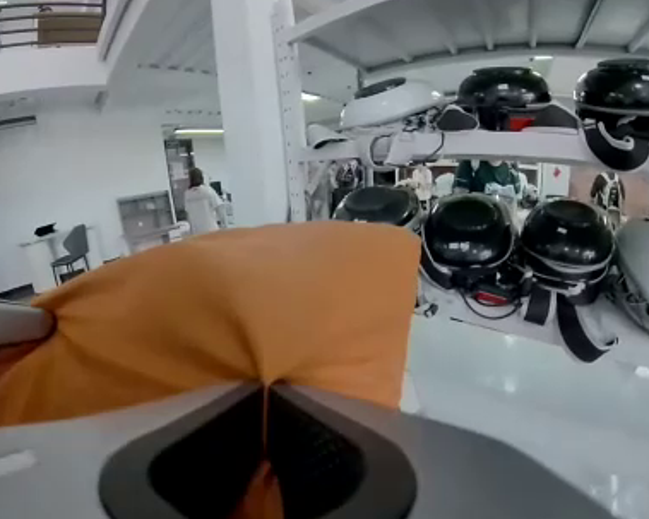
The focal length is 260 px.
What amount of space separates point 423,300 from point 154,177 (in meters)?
4.304

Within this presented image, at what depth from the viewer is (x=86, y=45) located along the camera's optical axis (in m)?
1.523

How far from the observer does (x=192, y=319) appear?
0.377 ft

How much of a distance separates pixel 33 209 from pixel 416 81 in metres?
4.231

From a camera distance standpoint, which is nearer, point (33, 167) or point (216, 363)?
point (216, 363)

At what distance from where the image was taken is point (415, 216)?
2.958 feet

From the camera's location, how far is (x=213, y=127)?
14.296 ft

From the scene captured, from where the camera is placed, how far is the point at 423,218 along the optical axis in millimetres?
892

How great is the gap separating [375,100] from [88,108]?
4173 millimetres

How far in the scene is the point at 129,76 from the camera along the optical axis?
6.411 feet

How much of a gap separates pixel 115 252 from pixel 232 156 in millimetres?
3590

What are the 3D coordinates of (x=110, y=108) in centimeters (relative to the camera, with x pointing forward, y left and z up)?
(262.1, 306.8, 229.0)

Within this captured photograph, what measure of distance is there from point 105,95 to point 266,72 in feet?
11.028

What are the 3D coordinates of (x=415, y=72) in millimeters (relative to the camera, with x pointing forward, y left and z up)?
(1016, -445, 829)

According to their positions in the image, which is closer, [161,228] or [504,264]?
[504,264]

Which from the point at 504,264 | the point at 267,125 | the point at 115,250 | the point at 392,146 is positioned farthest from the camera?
the point at 115,250

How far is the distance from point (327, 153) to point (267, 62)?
0.403 meters

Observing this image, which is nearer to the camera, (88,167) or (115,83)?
(115,83)

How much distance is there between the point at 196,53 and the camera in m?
2.159

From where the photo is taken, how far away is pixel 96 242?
2640 millimetres

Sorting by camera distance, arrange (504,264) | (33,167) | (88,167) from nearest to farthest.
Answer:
(504,264) < (33,167) < (88,167)

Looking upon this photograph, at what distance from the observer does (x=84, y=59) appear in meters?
1.512

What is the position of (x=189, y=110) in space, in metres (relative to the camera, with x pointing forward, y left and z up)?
(3.803, 2.345, 2.740)
